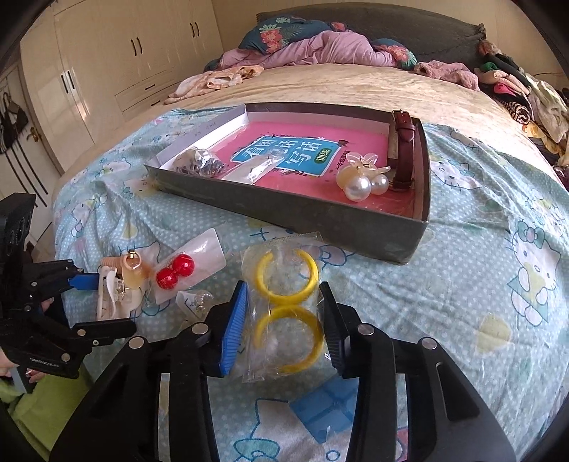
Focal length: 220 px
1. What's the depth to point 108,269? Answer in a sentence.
The z-distance from the camera to point 108,269 is 15.6cm.
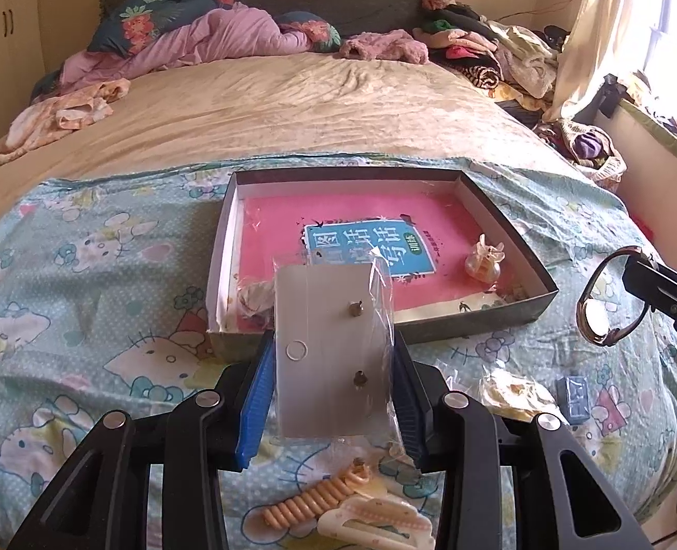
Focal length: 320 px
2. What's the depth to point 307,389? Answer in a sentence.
The z-distance from the camera to point 307,389 is 10.5cm.
